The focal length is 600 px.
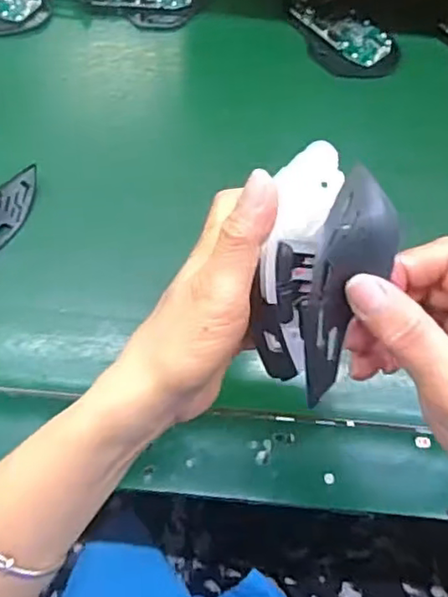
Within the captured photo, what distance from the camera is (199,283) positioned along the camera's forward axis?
26.4 cm

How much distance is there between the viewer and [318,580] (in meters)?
0.641

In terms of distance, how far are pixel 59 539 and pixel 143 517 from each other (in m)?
0.289

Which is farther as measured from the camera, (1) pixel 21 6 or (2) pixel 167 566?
(2) pixel 167 566

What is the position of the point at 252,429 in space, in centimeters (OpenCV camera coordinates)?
(1.7, 8.3, 41.1)

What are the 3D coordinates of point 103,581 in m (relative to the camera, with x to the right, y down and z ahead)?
(-0.103, 0.234, 0.529)

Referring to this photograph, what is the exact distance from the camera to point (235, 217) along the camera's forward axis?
26.0 cm

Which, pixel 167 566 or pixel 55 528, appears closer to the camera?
pixel 55 528

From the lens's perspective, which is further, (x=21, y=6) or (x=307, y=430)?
(x=21, y=6)

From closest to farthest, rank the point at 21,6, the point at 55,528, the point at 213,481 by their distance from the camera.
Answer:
the point at 55,528, the point at 213,481, the point at 21,6

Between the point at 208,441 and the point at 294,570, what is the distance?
34.2 cm

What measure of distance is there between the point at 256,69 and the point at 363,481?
342 mm

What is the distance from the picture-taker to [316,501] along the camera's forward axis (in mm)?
405

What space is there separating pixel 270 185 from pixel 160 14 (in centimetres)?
33.3

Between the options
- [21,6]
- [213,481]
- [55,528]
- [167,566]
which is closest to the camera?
[55,528]

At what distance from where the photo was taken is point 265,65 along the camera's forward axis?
0.524 m

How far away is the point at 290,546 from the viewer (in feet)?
2.376

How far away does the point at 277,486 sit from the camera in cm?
40.4

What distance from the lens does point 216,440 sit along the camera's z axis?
40.4 cm

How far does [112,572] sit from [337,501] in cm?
23.4

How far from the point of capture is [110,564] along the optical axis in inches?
21.21

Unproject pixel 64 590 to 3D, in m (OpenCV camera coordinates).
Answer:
(-0.137, 0.245, 0.534)

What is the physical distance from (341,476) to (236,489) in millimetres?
67
